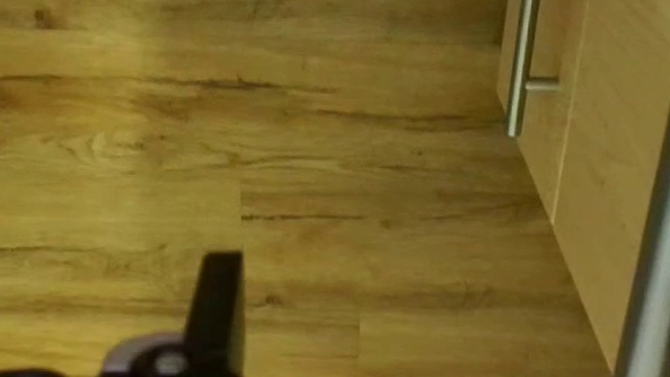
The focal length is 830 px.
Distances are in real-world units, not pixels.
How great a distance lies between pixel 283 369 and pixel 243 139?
1.116 ft

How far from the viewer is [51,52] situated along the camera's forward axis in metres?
0.95

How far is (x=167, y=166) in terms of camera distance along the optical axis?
1.00 m

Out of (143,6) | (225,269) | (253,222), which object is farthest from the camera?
(253,222)

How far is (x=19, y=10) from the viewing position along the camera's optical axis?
3.049 feet

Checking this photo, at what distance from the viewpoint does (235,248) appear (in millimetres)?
1049

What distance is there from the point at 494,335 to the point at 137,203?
1.605 ft

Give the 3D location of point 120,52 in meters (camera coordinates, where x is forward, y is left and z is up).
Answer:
(0.945, 0.247, 0.156)

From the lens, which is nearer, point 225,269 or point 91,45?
point 225,269

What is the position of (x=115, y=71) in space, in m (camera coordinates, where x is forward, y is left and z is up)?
(0.955, 0.255, 0.136)

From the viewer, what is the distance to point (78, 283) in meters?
1.09

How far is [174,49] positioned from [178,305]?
0.35 meters

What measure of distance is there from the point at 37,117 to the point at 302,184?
12.91 inches

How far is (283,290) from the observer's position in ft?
3.52

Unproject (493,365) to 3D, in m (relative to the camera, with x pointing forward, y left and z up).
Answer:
(1.102, -0.209, -0.234)

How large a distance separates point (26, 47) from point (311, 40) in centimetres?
33.1

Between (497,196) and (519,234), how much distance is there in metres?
0.06

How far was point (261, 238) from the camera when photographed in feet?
3.42

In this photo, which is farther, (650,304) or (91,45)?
(91,45)

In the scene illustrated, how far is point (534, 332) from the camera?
1.08m

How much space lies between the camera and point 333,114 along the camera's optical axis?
96.4 cm

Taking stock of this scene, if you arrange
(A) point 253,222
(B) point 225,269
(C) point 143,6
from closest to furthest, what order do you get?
(B) point 225,269 < (C) point 143,6 < (A) point 253,222

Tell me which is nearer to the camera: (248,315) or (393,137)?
(393,137)
